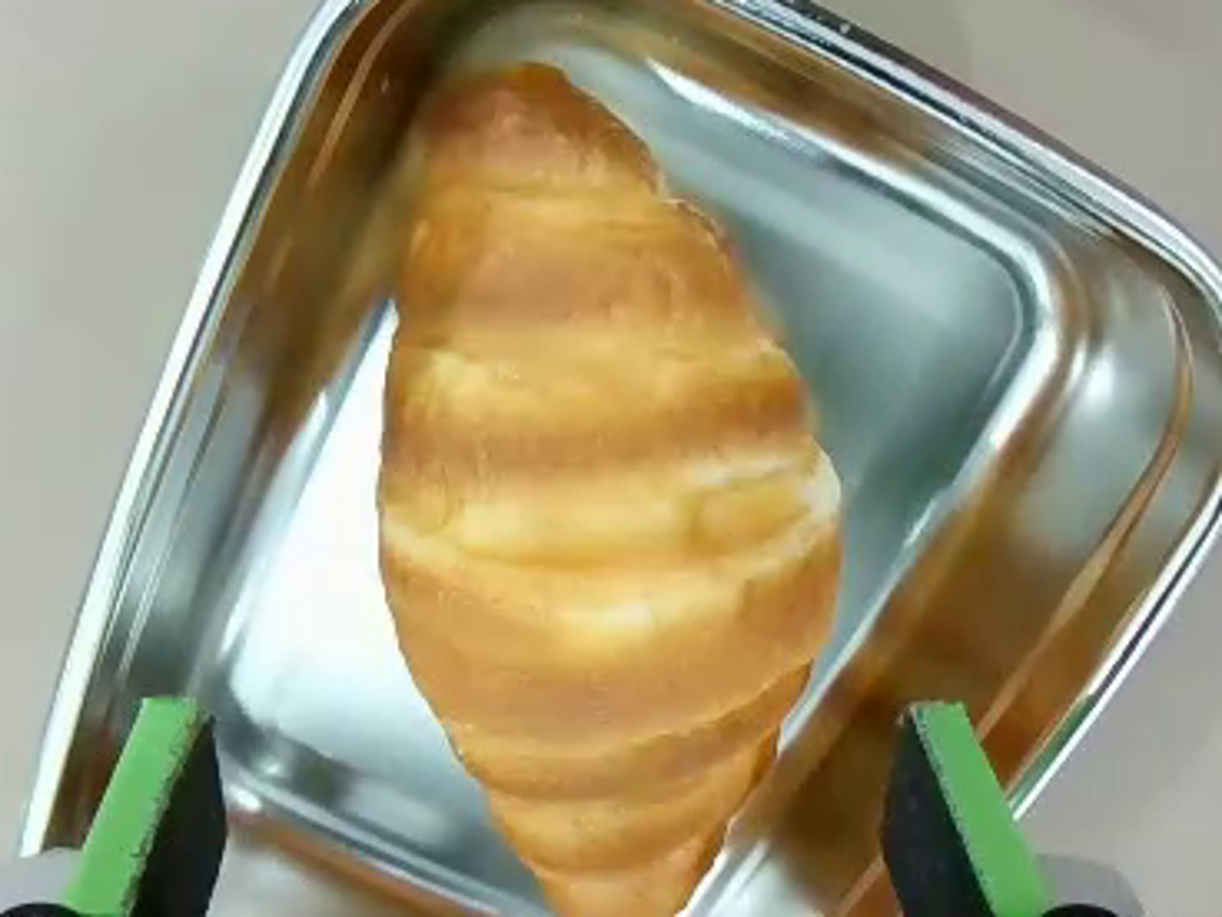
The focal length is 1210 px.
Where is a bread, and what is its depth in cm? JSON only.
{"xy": [606, 529], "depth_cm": 15.5}
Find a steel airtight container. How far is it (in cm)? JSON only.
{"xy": [224, 363], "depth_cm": 15.1}
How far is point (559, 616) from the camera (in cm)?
15.7
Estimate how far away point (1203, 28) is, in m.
0.170
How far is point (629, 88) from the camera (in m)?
0.178
